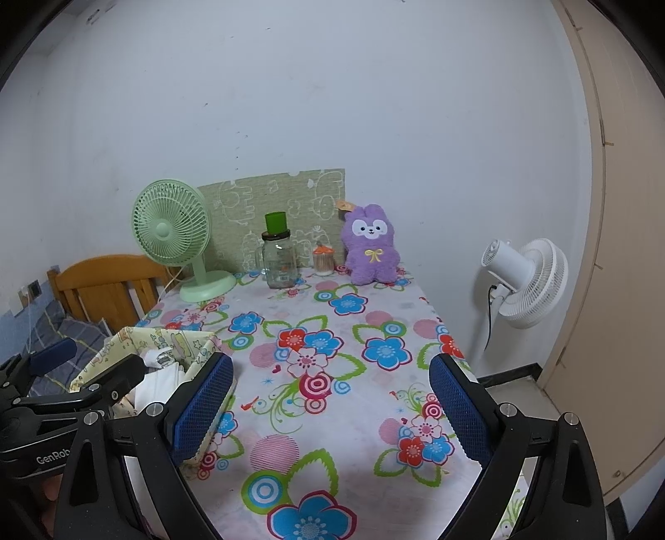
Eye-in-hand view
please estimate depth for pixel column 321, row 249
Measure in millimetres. About 653 mm
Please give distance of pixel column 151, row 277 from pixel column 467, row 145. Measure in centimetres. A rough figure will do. About 113 cm
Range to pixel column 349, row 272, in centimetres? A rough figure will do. About 71 cm
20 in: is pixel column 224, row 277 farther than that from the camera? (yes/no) Yes
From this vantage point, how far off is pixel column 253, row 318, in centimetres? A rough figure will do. About 52 cm
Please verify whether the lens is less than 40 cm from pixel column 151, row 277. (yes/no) No
